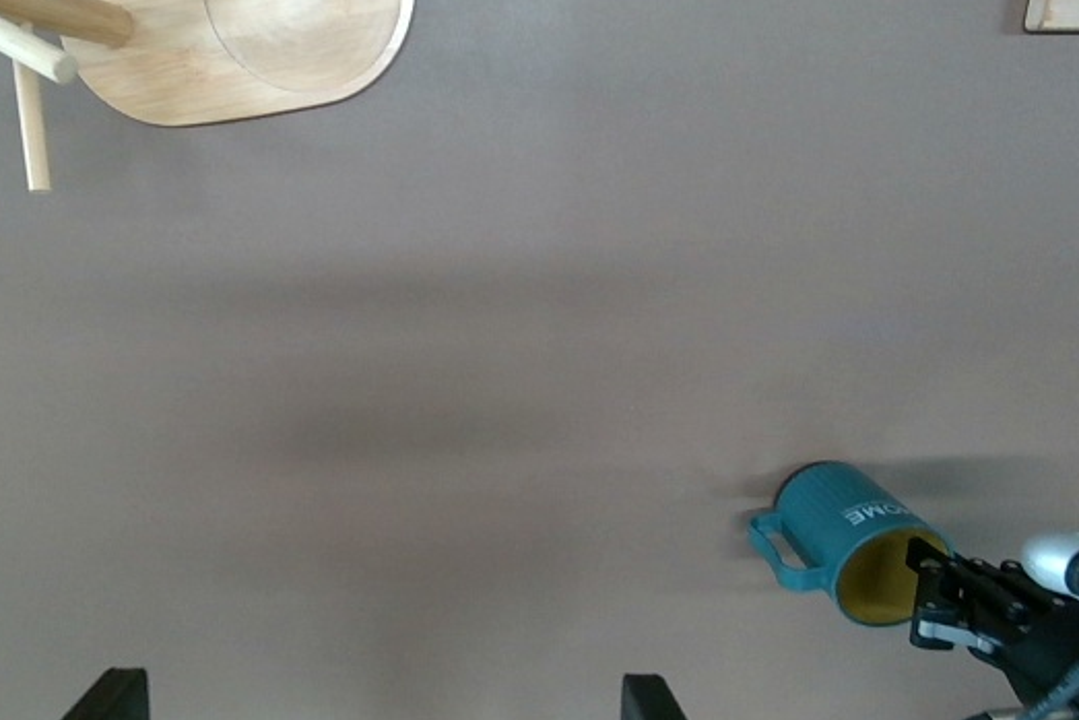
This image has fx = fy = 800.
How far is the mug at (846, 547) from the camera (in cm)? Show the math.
Actual size ≈ 8.0 cm
Edges: (815, 589), (887, 493)
Size in pixels = √((887 - 815)² + (589 - 493)²) = 120 px
Distance from the camera = focal length × actual size / size in pixels = 800 × 8.0 / 120 = 53.3 cm
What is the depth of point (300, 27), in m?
0.47
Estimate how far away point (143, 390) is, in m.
0.56
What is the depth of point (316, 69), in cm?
48.0
